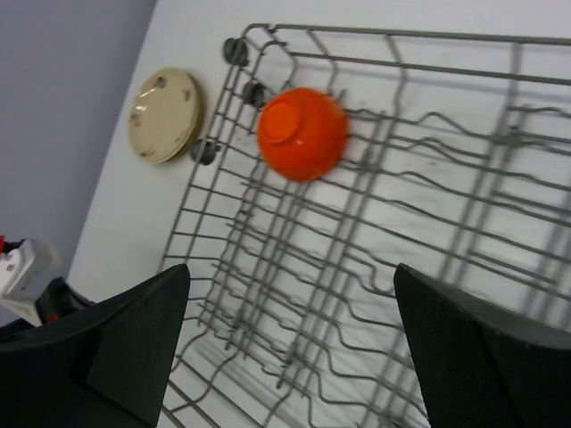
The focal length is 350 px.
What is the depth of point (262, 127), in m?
0.385
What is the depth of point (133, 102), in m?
0.580
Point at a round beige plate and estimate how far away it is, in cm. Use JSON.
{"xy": [165, 111], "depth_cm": 55.5}
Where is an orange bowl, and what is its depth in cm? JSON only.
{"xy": [302, 127], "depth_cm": 36.6}
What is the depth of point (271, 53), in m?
0.479
